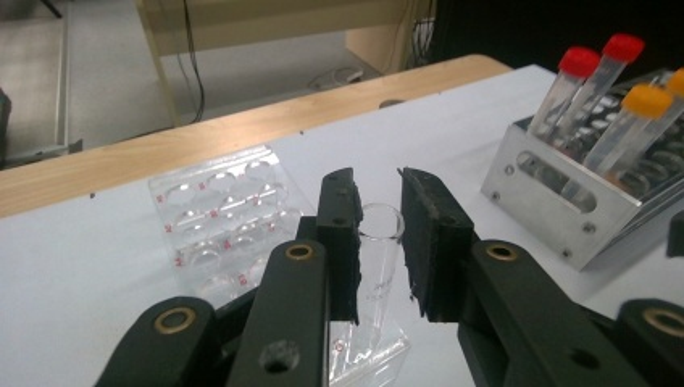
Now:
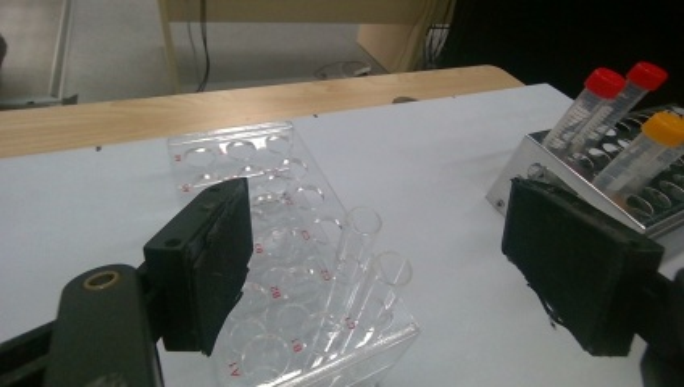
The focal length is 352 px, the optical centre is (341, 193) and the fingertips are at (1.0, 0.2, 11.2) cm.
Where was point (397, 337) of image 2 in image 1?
[386, 354]
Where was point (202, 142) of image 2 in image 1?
[182, 179]
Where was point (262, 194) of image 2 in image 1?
[245, 223]
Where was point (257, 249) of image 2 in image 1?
[241, 280]
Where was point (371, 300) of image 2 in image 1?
[360, 318]
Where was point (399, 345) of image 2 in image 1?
[391, 361]
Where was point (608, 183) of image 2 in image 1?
[599, 161]
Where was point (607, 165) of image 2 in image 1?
[595, 144]
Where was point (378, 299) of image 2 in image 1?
[366, 315]
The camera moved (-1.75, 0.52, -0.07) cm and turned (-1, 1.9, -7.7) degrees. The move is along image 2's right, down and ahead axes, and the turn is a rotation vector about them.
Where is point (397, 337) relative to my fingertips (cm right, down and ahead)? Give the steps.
In image 1: (386, 354)
Lens distortion: small
With the camera's turn undone = (386, 354) rotated by (1, -1.9, 7.7) degrees = (353, 350)
Parallax in x = 353 - 397 = -44 px
Pixels from centre = 353 - 341 = 12 px
Depth = (focal length × move right - pixels from centre × move ahead) / parallax = (352 × (-1.75) - 12 × (-0.07)) / (-44) = (-616 - (-0.84)) / (-44) = -615.16 / (-44) = 14.0 cm
Right of the camera = (x - centre x) × depth / focal length = (397 - 341) × 14.0 / 352 = 2.2 cm
Down from the camera = (y - centre y) × depth / focal length = (337 - 193) × 14.0 / 352 = 5.7 cm
Offset = (right, down, depth) - fingertips = (2.2, 5.7, 14.0) - (1.0, 0.2, 11.2) = (1.2, 5.5, 2.8) cm
Between the fingers? no
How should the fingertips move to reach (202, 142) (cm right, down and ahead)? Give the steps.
In image 1: (182, 179)
Lens distortion: small
With the camera's turn undone = (182, 179) rotated by (1, -1.9, 7.7) degrees = (171, 150)
Parallax in x = 171 - 202 = -31 px
Pixels from centre = 171 - 341 = -170 px
Depth = (focal length × move right - pixels from centre × move ahead) / parallax = (352 × (-1.75) - (-170) × (-0.07)) / (-31) = (-616 - 11.9) / (-31) = -627.9 / (-31) = 20.3 cm
Right of the camera = (x - centre x) × depth / focal length = (202 - 341) × 20.3 / 352 = -8.0 cm
Down from the camera = (y - centre y) × depth / focal length = (142 - 193) × 20.3 / 352 = -2.9 cm
Offset = (right, down, depth) - fingertips = (-8.0, -2.9, 20.3) - (1.0, 0.2, 11.2) = (-9.0, -3.1, 9.1) cm
Between the fingers? no
